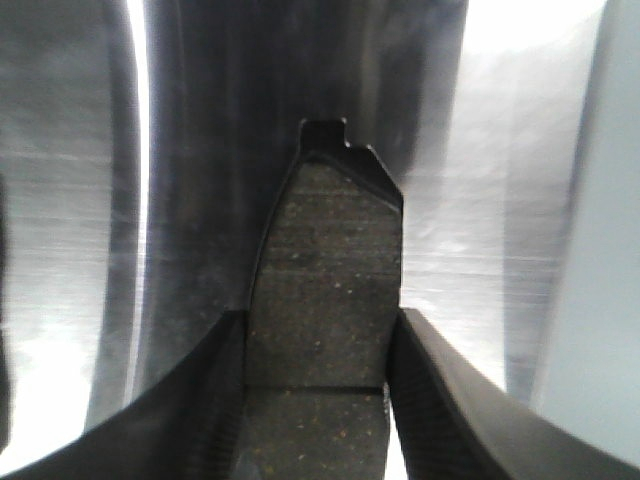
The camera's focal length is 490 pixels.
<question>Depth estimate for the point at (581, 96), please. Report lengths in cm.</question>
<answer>12.9 cm</answer>
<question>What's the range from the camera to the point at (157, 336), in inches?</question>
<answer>5.9 in</answer>
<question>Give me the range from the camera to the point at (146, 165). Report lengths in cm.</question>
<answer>13.7 cm</answer>
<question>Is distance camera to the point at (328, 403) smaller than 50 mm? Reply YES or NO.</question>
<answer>NO</answer>
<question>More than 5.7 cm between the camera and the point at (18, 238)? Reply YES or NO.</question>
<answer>YES</answer>
